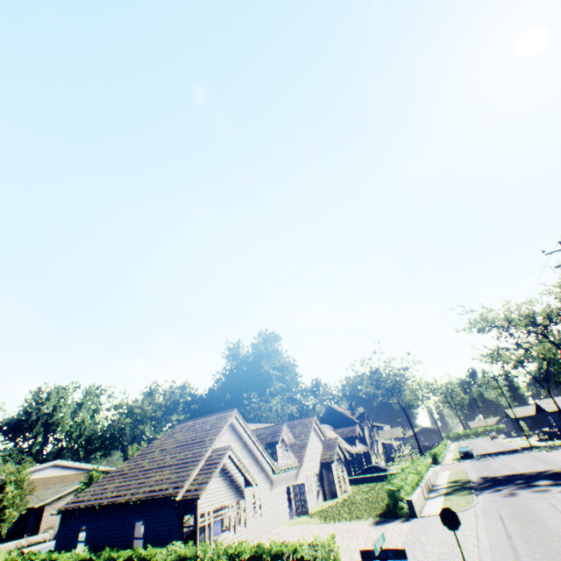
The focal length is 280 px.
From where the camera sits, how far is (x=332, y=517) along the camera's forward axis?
20.4 metres

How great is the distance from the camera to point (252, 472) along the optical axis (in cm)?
2078

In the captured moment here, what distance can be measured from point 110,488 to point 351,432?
36.0 meters

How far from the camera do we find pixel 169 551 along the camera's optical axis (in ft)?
37.3

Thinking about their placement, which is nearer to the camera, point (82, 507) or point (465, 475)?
point (82, 507)

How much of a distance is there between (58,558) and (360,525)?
16.7 m

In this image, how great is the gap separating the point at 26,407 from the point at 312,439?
73271 mm

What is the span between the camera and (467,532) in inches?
529

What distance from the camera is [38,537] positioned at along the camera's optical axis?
30.9m

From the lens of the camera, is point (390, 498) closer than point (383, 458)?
Yes

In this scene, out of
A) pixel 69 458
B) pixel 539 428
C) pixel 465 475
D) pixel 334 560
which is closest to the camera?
pixel 334 560

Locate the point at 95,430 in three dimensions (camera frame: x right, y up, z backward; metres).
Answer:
(-42.96, -34.84, -65.00)

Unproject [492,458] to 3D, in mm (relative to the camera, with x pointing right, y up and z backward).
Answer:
(29952, -25115, -39688)

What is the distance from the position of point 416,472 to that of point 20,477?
41075mm

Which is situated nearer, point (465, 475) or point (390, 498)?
point (390, 498)

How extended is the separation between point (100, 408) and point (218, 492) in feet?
212

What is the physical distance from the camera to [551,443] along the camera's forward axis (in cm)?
4484

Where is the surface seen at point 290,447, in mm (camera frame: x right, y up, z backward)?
(1047, -17338, -29125)

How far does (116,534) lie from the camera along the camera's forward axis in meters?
15.7

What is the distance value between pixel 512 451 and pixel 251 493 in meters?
45.7

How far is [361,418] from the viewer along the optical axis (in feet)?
167

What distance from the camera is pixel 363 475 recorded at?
36.2m

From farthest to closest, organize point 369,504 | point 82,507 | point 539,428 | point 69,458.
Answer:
1. point 539,428
2. point 69,458
3. point 369,504
4. point 82,507
